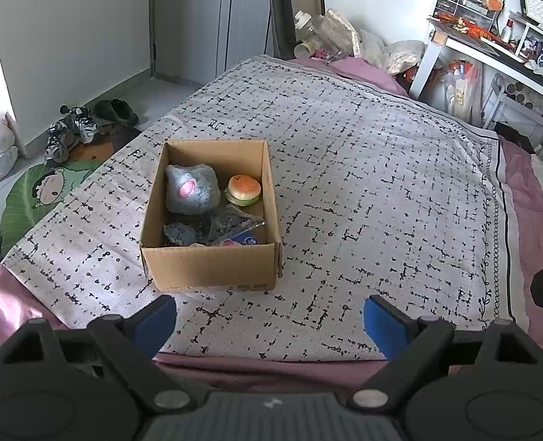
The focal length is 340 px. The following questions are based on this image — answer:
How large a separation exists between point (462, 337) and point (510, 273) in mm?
534

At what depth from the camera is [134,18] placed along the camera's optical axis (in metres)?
1.435

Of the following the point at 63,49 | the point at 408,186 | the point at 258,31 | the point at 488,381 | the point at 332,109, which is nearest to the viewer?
the point at 488,381

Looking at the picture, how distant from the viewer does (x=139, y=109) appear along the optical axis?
1.524m

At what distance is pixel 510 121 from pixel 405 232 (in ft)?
3.725

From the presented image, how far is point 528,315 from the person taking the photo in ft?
1.351

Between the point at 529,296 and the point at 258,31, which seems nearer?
the point at 529,296

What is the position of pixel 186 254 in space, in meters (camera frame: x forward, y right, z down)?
(0.346, -0.089, 0.036)

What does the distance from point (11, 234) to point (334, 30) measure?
1312 mm

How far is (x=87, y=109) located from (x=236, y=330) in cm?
134.9

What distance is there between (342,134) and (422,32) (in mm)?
815

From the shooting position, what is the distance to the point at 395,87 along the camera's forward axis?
3.058 feet

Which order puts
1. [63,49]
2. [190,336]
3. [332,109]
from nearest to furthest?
[190,336] → [332,109] → [63,49]

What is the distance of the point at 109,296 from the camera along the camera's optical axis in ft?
1.267

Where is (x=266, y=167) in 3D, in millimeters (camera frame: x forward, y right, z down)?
(464, -8, -73)

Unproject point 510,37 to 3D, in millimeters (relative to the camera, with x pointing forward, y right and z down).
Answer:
(864, 864, -661)

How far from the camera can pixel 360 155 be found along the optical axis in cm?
62.8

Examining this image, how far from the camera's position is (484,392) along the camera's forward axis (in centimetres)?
5.5

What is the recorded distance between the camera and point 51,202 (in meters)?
1.046

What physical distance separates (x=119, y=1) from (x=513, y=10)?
1721 millimetres

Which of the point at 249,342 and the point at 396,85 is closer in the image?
the point at 249,342

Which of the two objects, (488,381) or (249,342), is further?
(249,342)

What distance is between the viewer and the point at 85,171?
116.9cm
